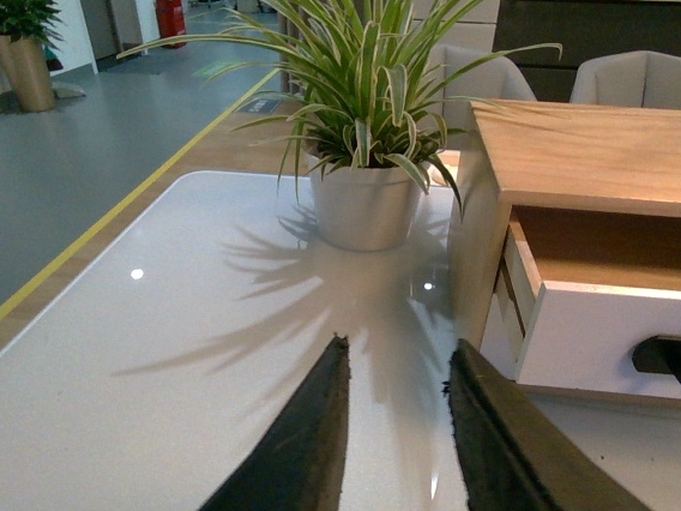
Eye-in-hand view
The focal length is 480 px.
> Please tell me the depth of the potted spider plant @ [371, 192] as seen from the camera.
23.0 in, roughly.
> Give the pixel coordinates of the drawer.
[604, 336]
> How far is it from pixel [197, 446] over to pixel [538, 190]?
Looks like 13.4 in.
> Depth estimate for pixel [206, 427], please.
16.5 in or so.
